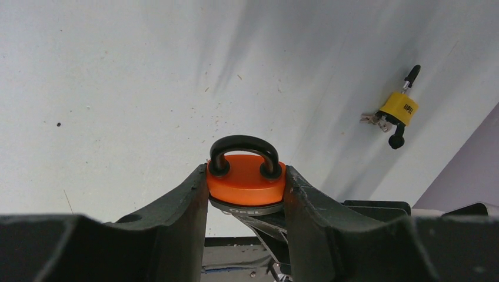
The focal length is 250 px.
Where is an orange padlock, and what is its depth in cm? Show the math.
Pixel: (245, 176)
Opposite edges: (207, 171), (284, 179)
Size in pixels = sqrt((284 - 207)**2 + (179 - 171)**2) = 77 px
Actual size ~ 4.0 cm
Depth = focal length * actual size / size in pixels = 250 * 4.0 / 77 = 13.0 cm
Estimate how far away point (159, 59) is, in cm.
23.1
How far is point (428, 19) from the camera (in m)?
0.326
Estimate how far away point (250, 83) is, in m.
0.278
